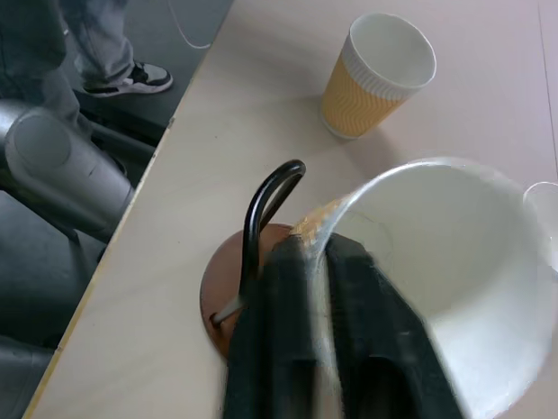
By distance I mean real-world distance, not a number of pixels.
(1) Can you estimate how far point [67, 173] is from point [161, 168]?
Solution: About 16.8 centimeters.
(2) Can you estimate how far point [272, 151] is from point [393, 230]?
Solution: About 17.0 centimeters.
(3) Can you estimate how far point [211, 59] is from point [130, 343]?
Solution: About 24.5 centimeters.
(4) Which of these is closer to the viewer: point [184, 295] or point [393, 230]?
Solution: Point [393, 230].
